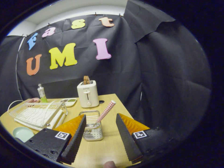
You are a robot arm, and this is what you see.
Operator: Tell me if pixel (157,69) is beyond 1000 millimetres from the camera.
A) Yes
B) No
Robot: B
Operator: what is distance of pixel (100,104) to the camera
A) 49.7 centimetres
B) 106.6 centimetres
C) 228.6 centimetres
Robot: A
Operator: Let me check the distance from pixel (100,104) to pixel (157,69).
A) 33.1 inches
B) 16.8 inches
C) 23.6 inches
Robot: C
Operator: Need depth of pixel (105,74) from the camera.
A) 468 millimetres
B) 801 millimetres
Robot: B
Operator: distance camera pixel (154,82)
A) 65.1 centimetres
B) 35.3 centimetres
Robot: A
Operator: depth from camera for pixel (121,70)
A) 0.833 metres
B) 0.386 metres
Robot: A
